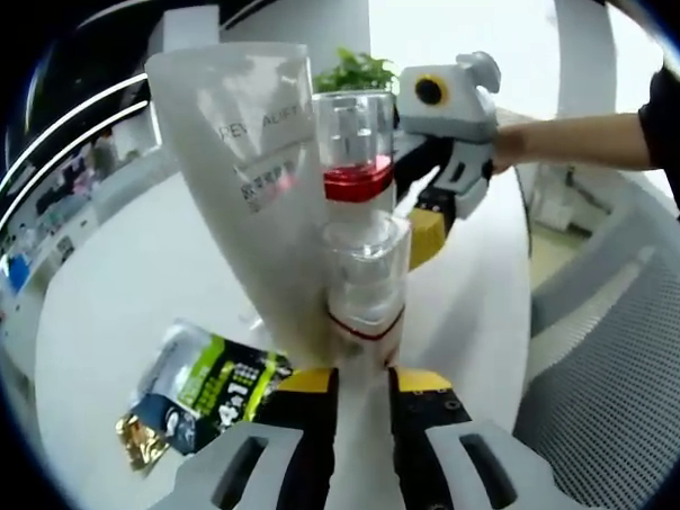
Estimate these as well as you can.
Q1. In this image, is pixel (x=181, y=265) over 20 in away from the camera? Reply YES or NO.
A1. NO

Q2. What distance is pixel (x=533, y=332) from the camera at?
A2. 6.3 in

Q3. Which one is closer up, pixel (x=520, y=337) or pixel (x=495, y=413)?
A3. pixel (x=495, y=413)

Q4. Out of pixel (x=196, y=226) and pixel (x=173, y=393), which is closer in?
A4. pixel (x=173, y=393)

